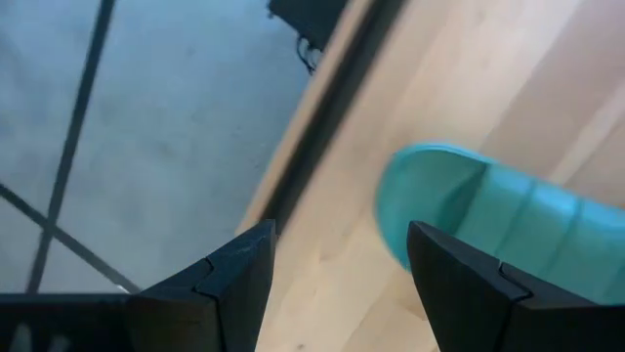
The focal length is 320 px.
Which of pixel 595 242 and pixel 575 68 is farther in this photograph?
pixel 575 68

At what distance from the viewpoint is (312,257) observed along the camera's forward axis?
0.280 meters

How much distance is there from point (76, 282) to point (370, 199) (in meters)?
1.961

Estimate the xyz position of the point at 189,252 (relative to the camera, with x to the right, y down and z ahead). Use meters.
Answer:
(-0.543, 0.320, 1.363)

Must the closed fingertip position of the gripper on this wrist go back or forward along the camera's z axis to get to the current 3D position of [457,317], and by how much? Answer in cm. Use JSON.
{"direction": "back", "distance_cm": 3.3}

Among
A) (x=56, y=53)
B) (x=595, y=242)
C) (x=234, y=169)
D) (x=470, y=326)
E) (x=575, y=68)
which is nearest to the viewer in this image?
(x=470, y=326)

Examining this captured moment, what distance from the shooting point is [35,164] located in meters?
1.609

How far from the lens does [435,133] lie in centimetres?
23.4

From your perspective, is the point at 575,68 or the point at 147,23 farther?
the point at 147,23

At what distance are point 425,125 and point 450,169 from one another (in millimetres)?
39

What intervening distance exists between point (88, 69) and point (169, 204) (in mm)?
716

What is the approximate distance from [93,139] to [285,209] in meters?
1.562

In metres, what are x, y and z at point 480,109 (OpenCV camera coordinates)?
(0.117, -0.050, 0.223)

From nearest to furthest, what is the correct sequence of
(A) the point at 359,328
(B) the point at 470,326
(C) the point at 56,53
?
(B) the point at 470,326
(A) the point at 359,328
(C) the point at 56,53

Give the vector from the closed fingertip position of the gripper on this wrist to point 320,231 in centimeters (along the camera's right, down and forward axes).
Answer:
(-0.5, 2.6, 16.4)

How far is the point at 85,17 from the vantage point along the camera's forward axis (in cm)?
136.4

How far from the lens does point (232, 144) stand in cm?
122.1

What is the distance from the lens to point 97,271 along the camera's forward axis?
5.163 ft

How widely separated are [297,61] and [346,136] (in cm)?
92.8

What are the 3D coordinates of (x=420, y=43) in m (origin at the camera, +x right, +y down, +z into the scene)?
(0.076, -0.098, 0.227)

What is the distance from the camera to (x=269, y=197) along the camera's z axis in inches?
10.63

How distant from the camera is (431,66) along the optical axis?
228mm

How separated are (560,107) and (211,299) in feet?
0.811

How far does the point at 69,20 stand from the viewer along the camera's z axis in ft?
4.568

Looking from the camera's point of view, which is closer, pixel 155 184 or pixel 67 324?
pixel 67 324

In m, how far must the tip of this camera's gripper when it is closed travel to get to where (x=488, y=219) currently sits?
0.123

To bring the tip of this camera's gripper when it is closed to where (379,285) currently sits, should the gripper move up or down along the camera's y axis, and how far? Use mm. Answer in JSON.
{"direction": "down", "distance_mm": 70}
